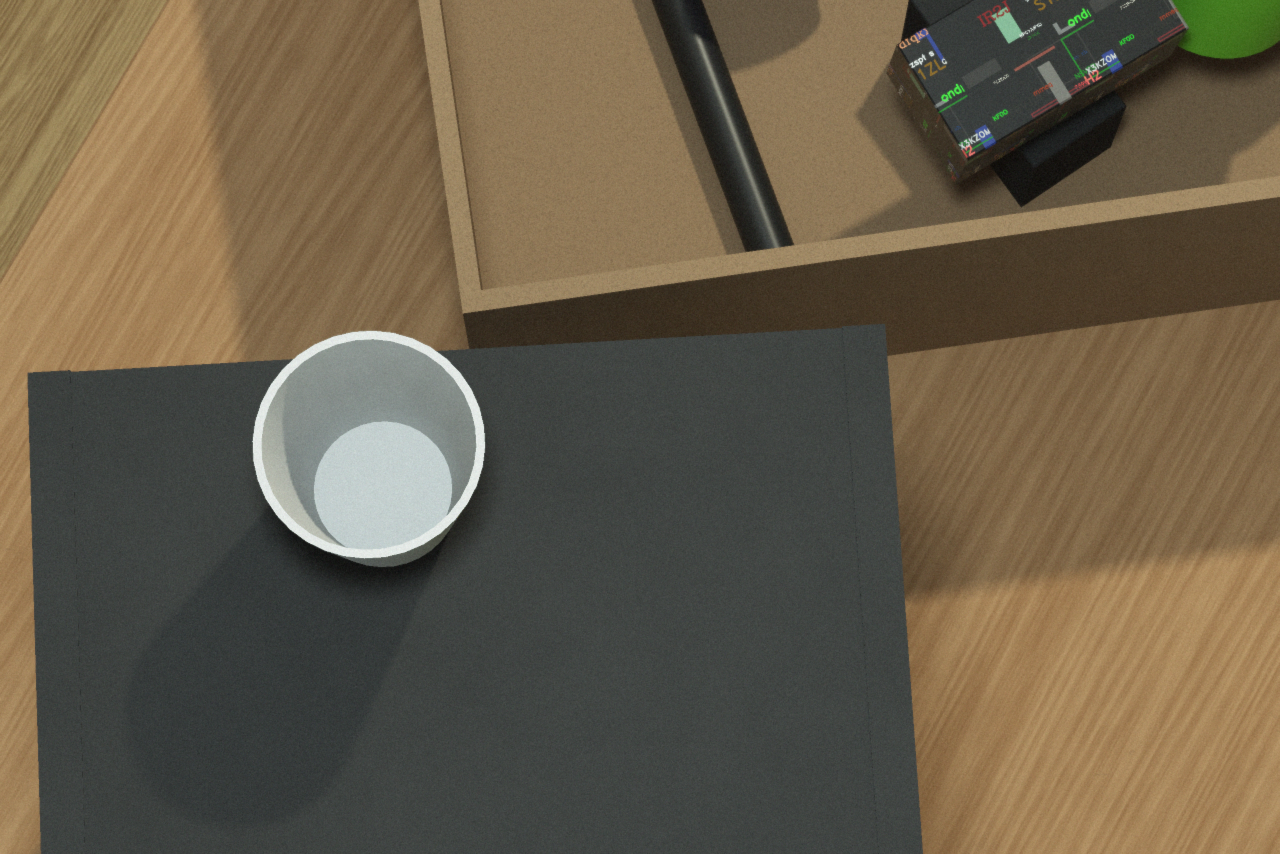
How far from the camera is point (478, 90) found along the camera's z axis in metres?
2.24

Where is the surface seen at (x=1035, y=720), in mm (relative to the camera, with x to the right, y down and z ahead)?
(201, 149, 2171)

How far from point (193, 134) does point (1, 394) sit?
16.9cm

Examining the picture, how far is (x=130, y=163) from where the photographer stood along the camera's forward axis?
2.23 m

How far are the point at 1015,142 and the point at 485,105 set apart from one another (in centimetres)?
30.4

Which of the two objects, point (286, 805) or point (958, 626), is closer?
point (286, 805)

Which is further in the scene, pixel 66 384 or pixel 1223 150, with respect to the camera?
pixel 1223 150

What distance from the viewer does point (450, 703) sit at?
5.116 feet

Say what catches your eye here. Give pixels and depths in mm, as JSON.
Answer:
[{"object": "cup", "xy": [369, 447], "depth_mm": 1575}]

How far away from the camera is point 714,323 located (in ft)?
6.84

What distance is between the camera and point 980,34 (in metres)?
2.05

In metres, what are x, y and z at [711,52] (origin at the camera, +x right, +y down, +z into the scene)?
(0.037, -0.194, 2.218)

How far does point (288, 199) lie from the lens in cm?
223.0

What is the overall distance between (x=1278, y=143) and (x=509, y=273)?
16.02 inches

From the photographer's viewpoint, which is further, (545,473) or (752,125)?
(752,125)

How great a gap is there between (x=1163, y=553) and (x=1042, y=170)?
0.21 metres

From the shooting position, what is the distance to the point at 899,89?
6.926 feet

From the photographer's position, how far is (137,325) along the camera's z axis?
7.270 ft
